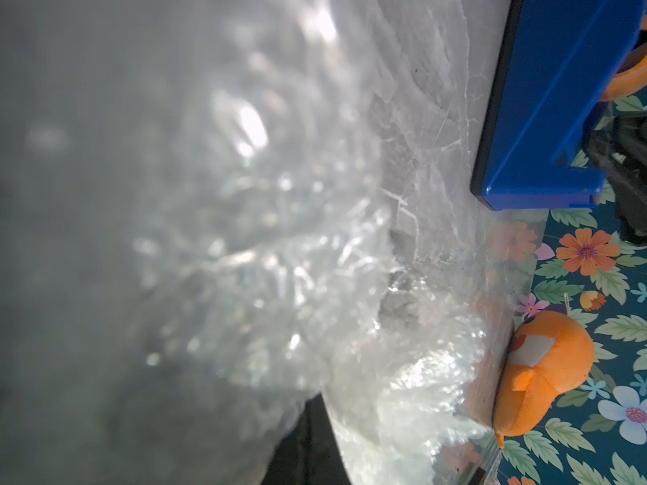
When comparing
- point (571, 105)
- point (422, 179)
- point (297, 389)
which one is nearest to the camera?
point (297, 389)

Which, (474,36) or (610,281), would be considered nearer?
(474,36)

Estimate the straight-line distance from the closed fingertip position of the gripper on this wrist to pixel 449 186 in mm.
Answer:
140

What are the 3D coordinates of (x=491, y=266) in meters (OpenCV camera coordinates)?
(0.175, 0.024, 0.287)

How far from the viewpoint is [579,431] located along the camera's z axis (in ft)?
1.807

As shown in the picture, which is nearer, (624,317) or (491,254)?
(491,254)

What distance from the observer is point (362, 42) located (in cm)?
9.8

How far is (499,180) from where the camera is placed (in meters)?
0.194

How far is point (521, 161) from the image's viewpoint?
0.188 metres

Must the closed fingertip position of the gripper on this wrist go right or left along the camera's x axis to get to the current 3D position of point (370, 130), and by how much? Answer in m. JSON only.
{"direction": "right", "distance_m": 0.021}

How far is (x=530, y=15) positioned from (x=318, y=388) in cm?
26.0

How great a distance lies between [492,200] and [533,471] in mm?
701

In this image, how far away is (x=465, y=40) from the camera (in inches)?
6.15

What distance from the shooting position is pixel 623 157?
0.192 m

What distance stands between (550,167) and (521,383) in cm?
40.5

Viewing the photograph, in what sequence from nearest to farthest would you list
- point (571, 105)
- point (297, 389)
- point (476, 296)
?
point (297, 389) → point (571, 105) → point (476, 296)

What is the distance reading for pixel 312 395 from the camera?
0.085m

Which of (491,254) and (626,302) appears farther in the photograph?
(626,302)

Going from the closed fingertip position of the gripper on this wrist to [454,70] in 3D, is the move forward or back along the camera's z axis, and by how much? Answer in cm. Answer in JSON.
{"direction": "forward", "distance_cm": 5.8}

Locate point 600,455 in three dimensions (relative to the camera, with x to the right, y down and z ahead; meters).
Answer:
(0.527, 0.379, 0.530)

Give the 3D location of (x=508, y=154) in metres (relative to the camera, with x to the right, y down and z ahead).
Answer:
(0.128, -0.057, 0.192)

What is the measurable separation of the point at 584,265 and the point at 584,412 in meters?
0.272

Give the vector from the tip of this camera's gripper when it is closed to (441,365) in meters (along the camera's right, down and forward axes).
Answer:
(0.050, -0.004, 0.014)

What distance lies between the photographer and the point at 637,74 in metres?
0.173

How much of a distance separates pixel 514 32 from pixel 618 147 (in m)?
0.102

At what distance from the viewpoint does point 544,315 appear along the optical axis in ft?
1.539

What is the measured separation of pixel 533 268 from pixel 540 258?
0.087 metres
